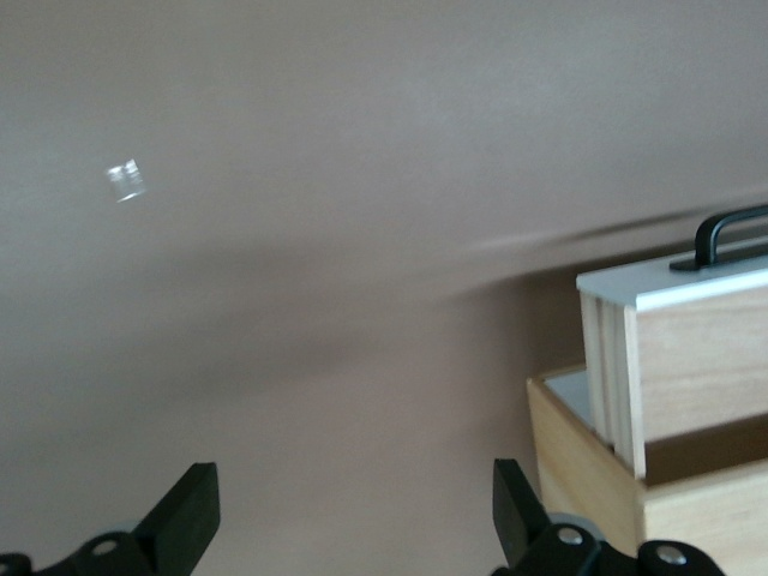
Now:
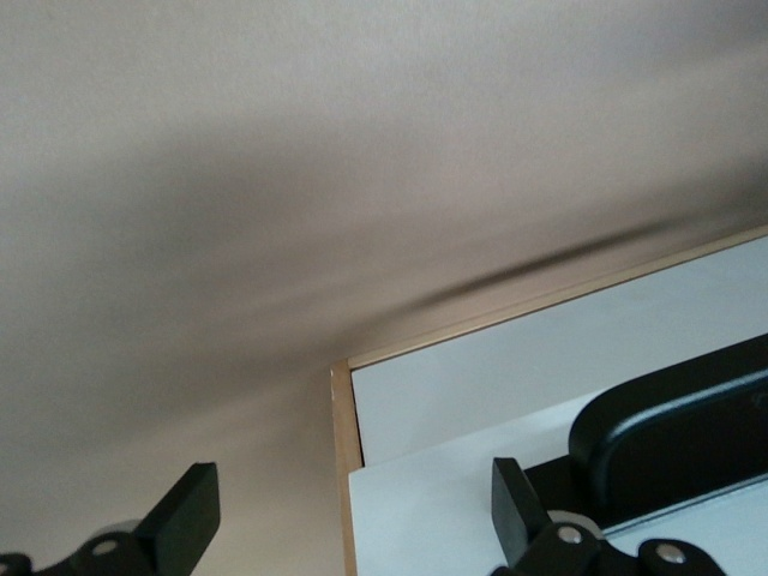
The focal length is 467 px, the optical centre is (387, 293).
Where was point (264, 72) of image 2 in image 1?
[528, 216]
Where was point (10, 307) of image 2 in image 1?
[376, 319]
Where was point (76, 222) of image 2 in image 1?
[423, 278]
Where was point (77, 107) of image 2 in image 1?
[443, 225]
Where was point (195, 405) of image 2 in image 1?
[446, 388]
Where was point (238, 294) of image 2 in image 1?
[488, 324]
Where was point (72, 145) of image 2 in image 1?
[435, 242]
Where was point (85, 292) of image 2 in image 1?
[414, 314]
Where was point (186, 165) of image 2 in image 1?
[482, 254]
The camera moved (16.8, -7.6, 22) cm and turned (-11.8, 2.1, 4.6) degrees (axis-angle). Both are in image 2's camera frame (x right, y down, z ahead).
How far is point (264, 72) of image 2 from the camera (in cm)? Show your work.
Match in image 1: (528, 216)
Lens distortion: small
With the camera's turn undone = (528, 216) rotated by (11.8, -2.1, -4.6) degrees = (506, 102)
Shift in x = 506 - 264 = 242 px
Pixels from centre = 506 - 387 = 119 px
Depth = (focal length * move right - pixels from centre * move ahead) / shift = (467 * 16.8 - 119 * 22) / 242 = (7845.6 - 2618) / 242 = 5227.6 / 242 = 21.6 cm
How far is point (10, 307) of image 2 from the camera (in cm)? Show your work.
Match in image 1: (376, 319)
Lens distortion: small
With the camera's turn undone = (376, 319) rotated by (11.8, -2.1, -4.6) degrees = (357, 224)
Shift in x = 357 - 10 = 347 px
Pixels from centre = 357 - 387 = -30 px
Depth = (focal length * move right - pixels from centre * move ahead) / shift = (467 * 16.8 - (-30) * 22) / 347 = (7845.6 - (-660)) / 347 = 8505.6 / 347 = 24.5 cm
